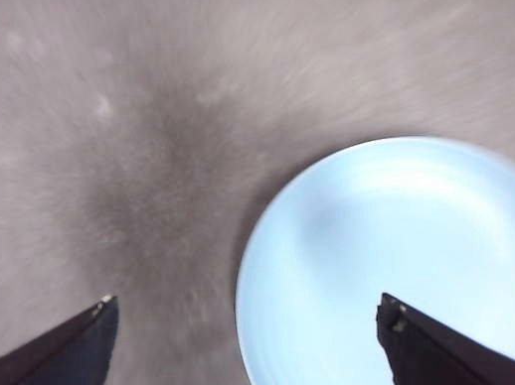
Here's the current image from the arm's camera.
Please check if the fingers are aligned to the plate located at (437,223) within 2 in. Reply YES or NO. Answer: NO
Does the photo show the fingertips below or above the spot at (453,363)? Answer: above
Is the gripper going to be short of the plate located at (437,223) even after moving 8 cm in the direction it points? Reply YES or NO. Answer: YES
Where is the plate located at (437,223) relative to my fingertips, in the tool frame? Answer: right by 4.6 in / down by 1.1 in / forward by 5.7 in
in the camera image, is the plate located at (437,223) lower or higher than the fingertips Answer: higher
